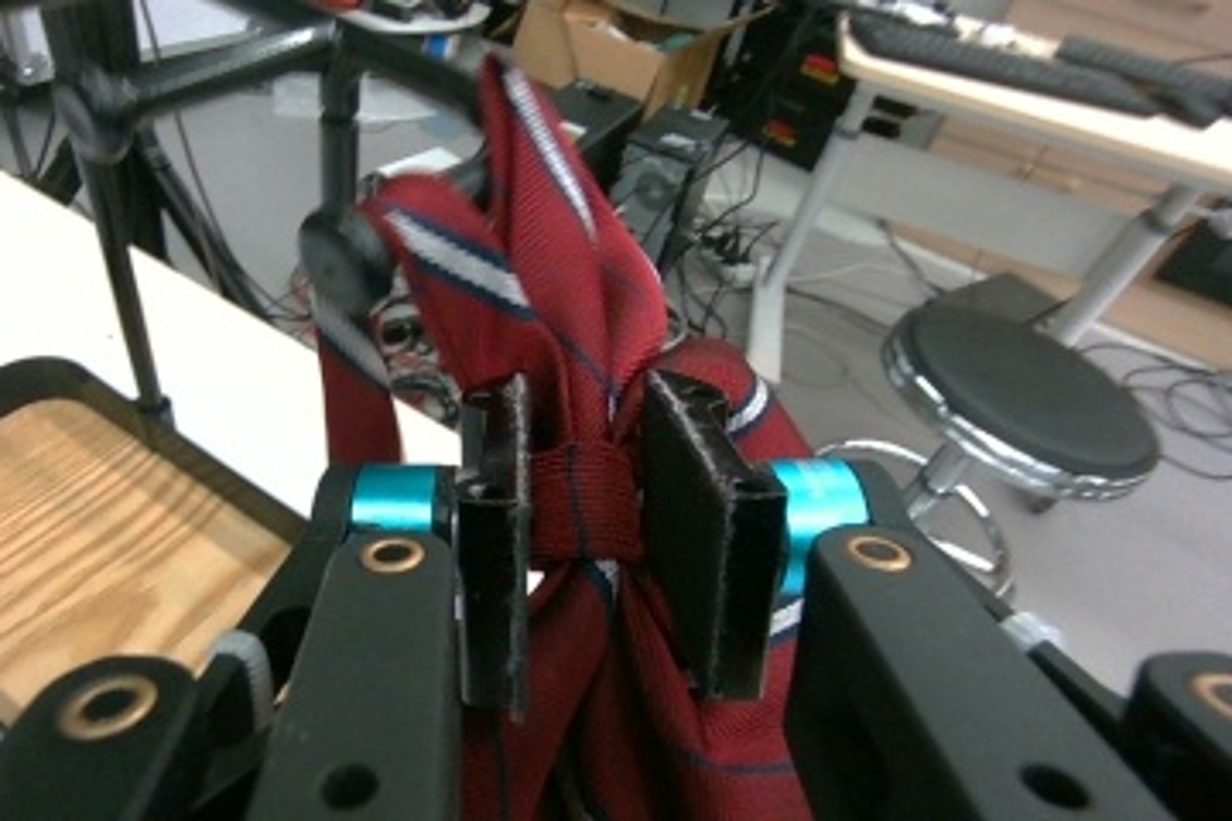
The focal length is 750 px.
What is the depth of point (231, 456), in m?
0.303
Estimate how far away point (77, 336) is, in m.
0.337
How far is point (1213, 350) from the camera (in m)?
1.952
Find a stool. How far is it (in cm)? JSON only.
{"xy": [1031, 415], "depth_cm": 84.2}
